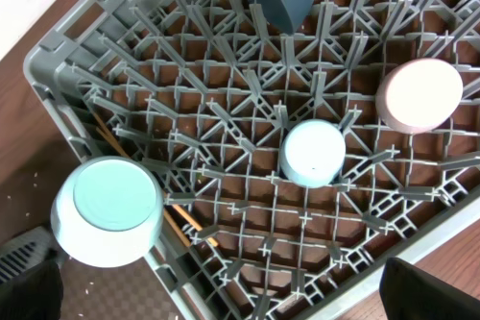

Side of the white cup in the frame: left.
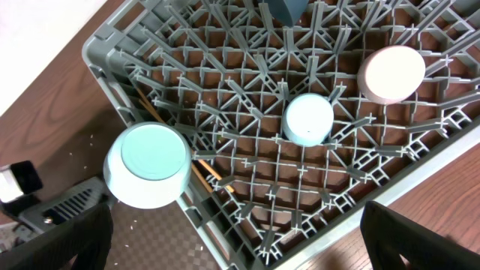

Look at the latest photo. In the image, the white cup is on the left.
